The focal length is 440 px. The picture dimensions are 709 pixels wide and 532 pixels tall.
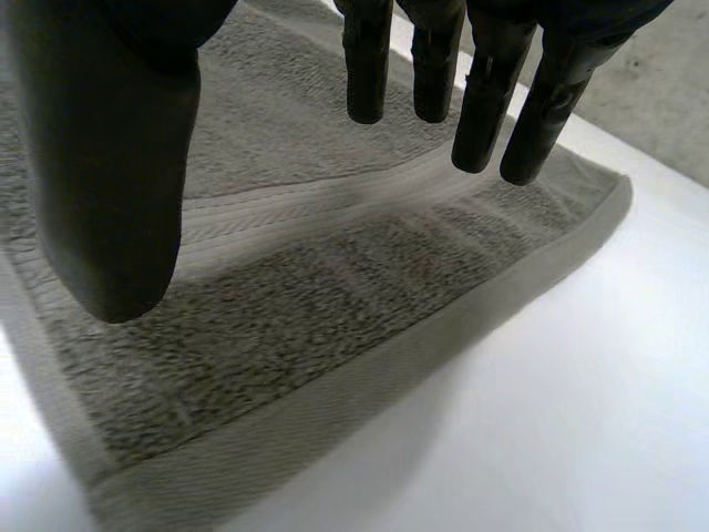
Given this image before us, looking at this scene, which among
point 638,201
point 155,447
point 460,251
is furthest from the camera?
point 638,201

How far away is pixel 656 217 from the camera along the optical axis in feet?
1.138

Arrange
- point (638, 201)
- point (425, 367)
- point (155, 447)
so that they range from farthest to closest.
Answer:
1. point (638, 201)
2. point (425, 367)
3. point (155, 447)

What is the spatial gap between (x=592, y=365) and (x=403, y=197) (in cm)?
11.3

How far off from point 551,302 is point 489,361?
0.059m

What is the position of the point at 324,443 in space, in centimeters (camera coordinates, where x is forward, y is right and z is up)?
(12.2, -0.7, -5.1)

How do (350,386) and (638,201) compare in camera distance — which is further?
(638,201)

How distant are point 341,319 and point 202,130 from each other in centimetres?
12.4

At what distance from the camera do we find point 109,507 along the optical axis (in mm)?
97

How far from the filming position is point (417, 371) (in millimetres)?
149

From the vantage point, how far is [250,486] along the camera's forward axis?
0.108m

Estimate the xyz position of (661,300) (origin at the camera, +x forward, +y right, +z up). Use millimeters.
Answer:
(237, 171, -21)

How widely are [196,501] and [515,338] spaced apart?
13.0 cm

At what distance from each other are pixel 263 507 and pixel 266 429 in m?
0.019

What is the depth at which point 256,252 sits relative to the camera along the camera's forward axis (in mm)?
164

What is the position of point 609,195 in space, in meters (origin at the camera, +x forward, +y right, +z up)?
(0.313, 0.187, 0.048)

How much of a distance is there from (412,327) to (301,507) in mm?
74

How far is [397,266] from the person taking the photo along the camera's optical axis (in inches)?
7.18

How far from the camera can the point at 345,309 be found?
157mm

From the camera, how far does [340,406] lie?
0.131 meters

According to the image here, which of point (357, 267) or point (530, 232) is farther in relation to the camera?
point (530, 232)

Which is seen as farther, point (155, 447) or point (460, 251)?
point (460, 251)

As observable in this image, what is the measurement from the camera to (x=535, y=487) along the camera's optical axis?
5.28 inches
